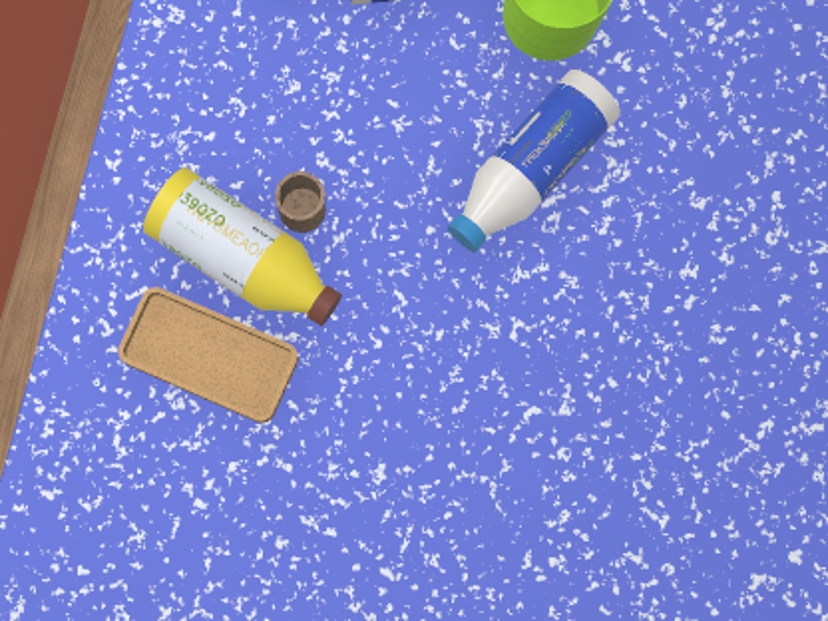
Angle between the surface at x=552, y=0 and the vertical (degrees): 90
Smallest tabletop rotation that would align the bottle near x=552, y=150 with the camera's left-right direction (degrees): 48
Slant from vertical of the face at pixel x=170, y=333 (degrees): 90
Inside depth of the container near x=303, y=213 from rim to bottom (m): 0.035
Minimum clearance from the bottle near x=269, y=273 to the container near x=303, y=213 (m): 0.010
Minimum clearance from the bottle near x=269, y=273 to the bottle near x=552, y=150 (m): 0.099
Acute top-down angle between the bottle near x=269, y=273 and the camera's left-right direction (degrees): 34
